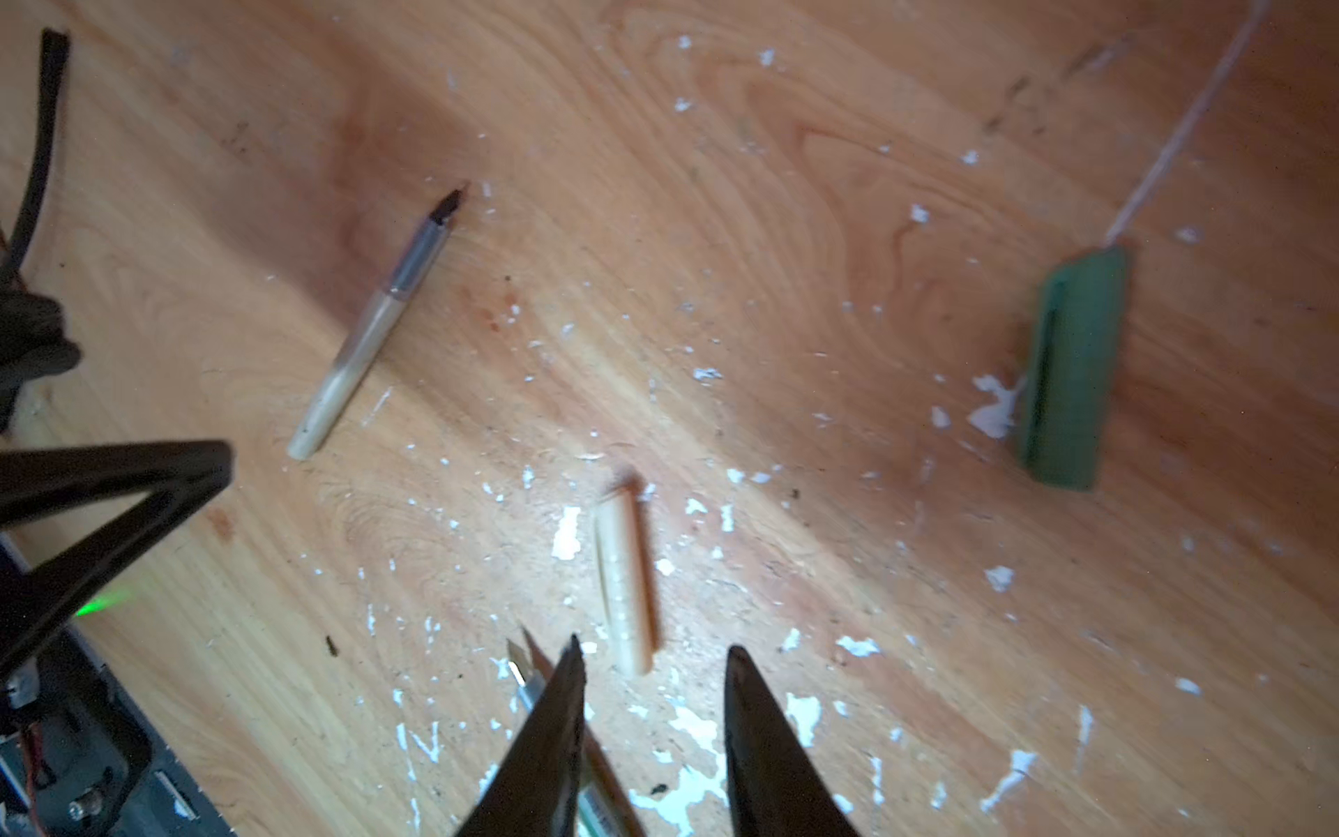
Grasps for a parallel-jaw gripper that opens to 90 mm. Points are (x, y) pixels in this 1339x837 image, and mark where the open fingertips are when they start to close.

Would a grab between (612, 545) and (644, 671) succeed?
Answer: No

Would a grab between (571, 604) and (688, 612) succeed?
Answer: Yes

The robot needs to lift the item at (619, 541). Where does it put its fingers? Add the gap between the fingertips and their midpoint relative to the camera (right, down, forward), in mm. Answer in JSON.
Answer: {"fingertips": [[573, 580], [678, 576]], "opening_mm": 39, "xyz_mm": [-11, 57, 164]}

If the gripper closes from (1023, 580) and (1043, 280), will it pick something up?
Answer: No

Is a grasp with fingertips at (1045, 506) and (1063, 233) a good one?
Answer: Yes

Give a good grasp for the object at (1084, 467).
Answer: [[1058, 525], [1063, 217]]

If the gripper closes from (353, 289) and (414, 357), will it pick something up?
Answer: Yes

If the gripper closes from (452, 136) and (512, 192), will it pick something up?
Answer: No

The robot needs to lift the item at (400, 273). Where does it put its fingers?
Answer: [[351, 303], [403, 360]]

